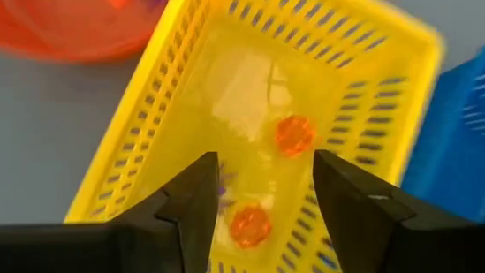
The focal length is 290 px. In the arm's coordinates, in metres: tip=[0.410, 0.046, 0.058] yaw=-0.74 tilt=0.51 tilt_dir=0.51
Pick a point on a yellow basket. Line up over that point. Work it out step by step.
Yellow basket: pixel (371, 94)
Spot straight below the gripper: (239, 164)
Error right in the picture ≈ 0.064 m
Error up in the picture ≈ 0.037 m
Picture right, in the arm's axes = (cos(yaw), sin(yaw)) = (cos(-0.74), sin(-0.74)) = (0.738, -0.674)
Picture up, in the arm's axes = (-sin(yaw), cos(yaw)) = (0.674, 0.738)
Move = error right × picture right + error up × picture up = 0.064 × (0.738, -0.674) + 0.037 × (0.674, 0.738) = (0.072, -0.016) m
New position = tip + move = (0.410, 0.046) + (0.072, -0.016) = (0.482, 0.030) m
Distance to move = √(0.072² + (-0.016)²) = 0.074 m
Lined up to begin with (within 0.02 m)? 0.074 ≥ 0.02, so no
